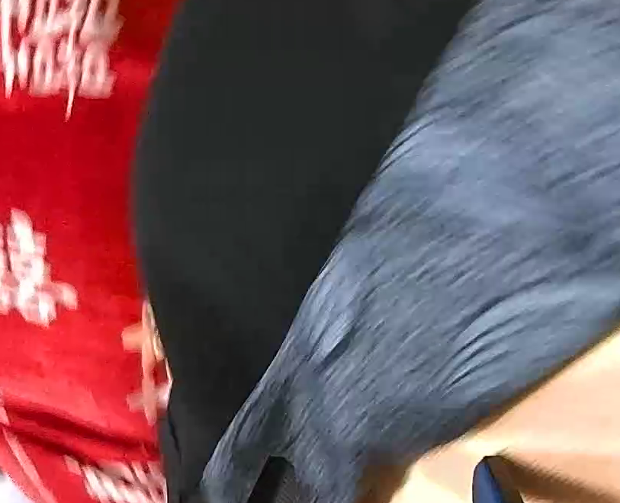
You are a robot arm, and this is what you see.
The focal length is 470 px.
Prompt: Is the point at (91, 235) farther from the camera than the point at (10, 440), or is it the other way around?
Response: The point at (10, 440).

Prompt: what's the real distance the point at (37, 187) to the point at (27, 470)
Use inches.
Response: 37.1 inches.

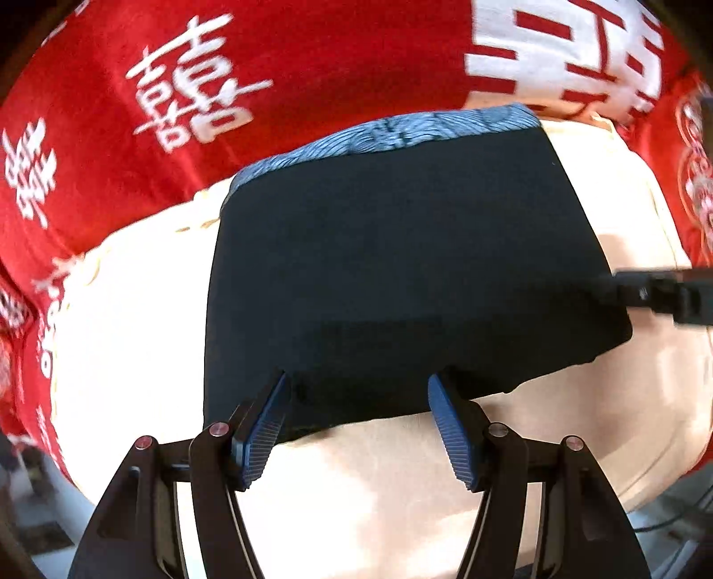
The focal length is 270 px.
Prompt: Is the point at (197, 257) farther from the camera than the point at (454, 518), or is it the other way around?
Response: The point at (197, 257).

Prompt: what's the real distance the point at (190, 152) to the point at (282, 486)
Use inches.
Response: 14.1 inches.

